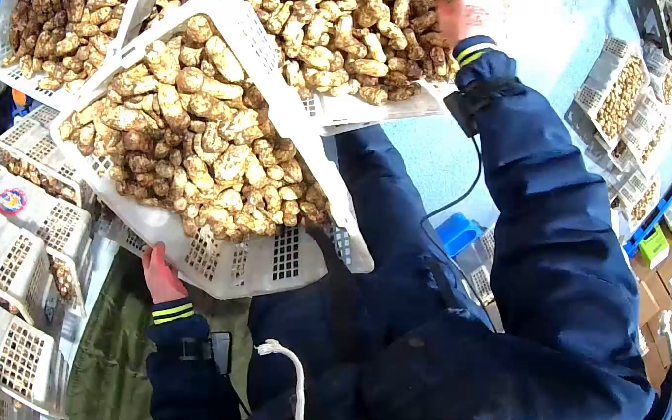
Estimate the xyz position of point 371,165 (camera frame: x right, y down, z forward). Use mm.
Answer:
(88, -108, 734)

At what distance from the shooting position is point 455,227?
144.3cm

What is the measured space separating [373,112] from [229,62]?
0.973 feet

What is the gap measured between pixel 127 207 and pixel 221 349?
27.7 centimetres

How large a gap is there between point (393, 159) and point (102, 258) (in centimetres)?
135.3

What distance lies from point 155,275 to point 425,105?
532 millimetres

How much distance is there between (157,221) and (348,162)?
1.618ft

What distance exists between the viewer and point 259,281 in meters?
0.570

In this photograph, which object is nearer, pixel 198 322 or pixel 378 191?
pixel 198 322

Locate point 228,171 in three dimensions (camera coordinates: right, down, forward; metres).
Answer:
(-0.136, -0.048, 0.364)

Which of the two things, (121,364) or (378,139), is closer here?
(378,139)

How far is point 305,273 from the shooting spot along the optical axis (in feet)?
1.802

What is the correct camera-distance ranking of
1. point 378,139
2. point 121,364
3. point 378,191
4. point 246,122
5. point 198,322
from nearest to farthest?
point 246,122 < point 198,322 < point 378,191 < point 378,139 < point 121,364

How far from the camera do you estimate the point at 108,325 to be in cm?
92.5

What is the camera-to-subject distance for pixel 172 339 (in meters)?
0.361

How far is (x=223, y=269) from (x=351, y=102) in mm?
424

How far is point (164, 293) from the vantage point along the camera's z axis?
0.394m

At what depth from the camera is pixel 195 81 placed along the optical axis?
252 mm

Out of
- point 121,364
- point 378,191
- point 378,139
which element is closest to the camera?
point 378,191

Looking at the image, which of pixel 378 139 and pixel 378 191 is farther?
pixel 378 139

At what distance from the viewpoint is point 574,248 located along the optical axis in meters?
0.210

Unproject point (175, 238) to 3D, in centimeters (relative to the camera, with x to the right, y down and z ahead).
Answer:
(-29.6, 5.7, 50.4)

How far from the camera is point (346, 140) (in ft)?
2.822
